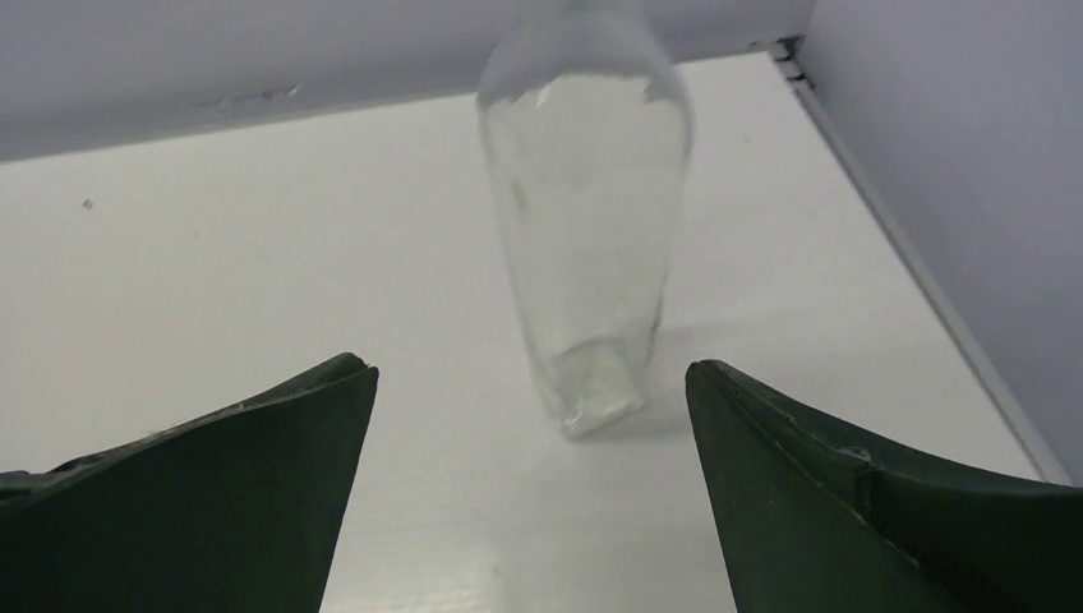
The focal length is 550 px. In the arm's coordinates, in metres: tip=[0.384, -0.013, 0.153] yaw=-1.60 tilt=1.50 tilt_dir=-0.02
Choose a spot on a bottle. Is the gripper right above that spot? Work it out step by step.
Bottle: pixel (588, 249)
Spot straight below the gripper: (558, 519)
Gap right in the picture ≈ 0.019 m
Gap up in the picture ≈ 0.057 m
Picture right, in the arm's axes = (cos(yaw), sin(yaw)) = (cos(-1.60), sin(-1.60)) = (-0.029, -1.000)
Picture up, in the arm's axes = (-sin(yaw), cos(yaw)) = (1.000, -0.029)
Move = gap right * picture right + gap up * picture up = 0.019 * (-0.029, -1.000) + 0.057 * (1.000, -0.029) = (0.056, -0.021) m
Target = tip + move = (0.384, -0.013) + (0.056, -0.021) = (0.440, -0.034) m
Length of the move = sqrt(0.056^2 + (-0.021)^2) = 0.060 m
Lined up (within 0.02 m)? 0.060 >= 0.02, so no
